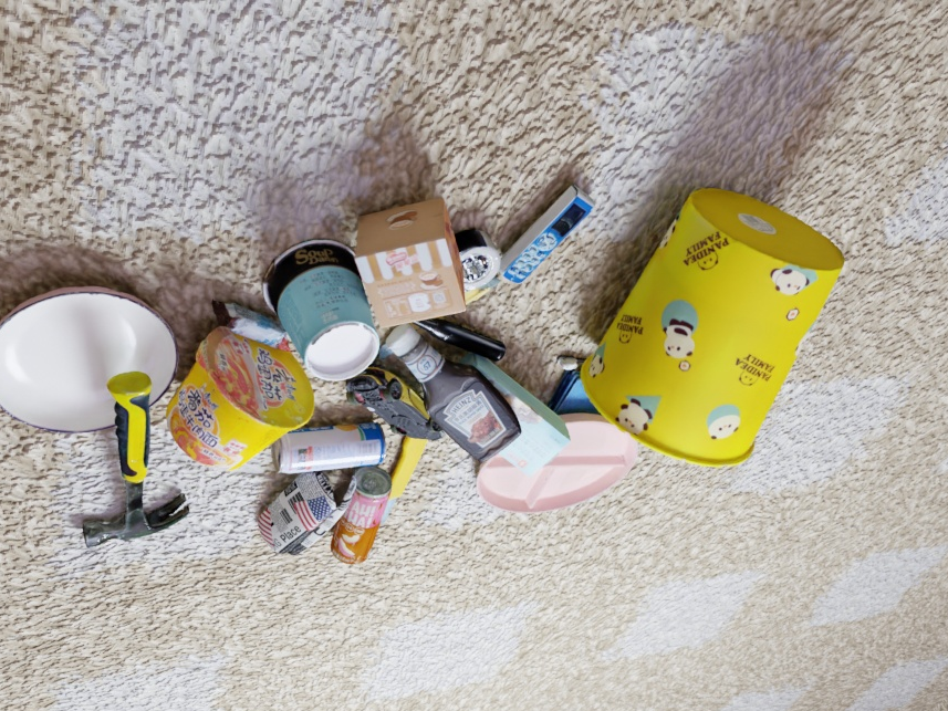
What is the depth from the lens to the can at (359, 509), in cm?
136.3
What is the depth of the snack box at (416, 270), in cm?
104.1
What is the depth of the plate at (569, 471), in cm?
141.4
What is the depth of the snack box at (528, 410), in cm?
126.7
